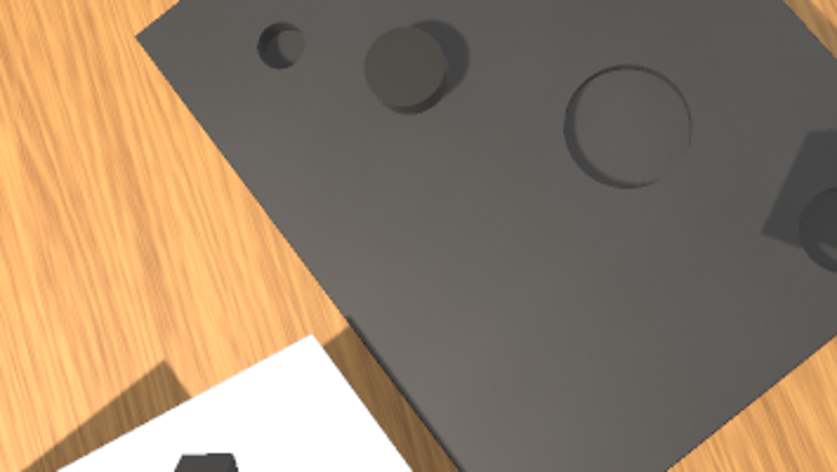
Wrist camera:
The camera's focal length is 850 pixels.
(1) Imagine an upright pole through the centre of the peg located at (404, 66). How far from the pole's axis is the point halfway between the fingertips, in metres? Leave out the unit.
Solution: 0.094
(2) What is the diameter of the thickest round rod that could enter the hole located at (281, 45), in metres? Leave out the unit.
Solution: 0.012
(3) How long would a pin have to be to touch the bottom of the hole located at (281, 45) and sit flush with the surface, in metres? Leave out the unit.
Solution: 0.006
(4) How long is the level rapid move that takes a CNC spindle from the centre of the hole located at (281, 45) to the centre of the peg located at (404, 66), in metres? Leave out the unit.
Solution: 0.034
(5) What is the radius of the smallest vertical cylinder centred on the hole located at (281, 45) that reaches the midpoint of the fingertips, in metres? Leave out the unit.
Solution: 0.119
